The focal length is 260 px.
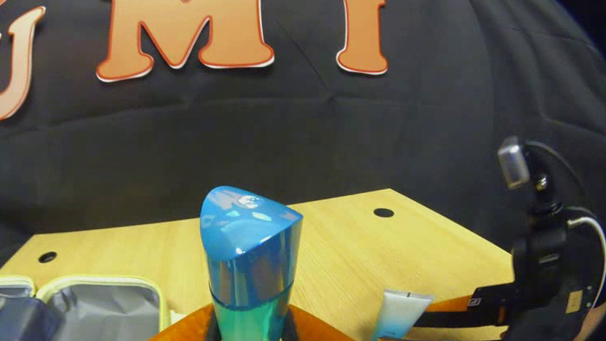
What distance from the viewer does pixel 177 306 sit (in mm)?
335

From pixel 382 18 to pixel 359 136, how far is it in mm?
413

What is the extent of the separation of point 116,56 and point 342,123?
579 millimetres

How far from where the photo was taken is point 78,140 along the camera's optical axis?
428 millimetres

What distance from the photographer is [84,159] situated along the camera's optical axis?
0.452 metres

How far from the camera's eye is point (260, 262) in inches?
3.09

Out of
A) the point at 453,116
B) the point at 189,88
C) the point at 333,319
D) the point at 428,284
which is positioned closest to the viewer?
the point at 333,319

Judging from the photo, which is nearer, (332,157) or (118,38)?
(118,38)

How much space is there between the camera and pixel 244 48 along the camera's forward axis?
0.503 meters

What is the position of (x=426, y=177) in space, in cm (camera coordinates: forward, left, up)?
(85.7, -44.7, -1.7)

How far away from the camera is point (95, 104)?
41.7 centimetres

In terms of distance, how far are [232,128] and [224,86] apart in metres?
0.115

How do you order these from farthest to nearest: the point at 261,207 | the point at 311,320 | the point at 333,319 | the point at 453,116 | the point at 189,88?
1. the point at 453,116
2. the point at 189,88
3. the point at 333,319
4. the point at 311,320
5. the point at 261,207

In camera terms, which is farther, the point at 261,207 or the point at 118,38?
the point at 118,38

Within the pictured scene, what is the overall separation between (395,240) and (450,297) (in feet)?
0.713

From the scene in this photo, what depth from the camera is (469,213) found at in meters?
0.981

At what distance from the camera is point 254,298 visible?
0.277 feet

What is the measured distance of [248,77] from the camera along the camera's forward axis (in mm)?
538

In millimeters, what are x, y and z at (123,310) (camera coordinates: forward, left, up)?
(271, 268, -245)

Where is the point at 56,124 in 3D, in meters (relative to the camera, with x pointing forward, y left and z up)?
(0.386, 0.553, 0.145)

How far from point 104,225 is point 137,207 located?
0.134 metres

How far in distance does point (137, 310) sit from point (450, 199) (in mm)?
1089

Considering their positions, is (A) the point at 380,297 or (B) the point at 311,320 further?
(A) the point at 380,297
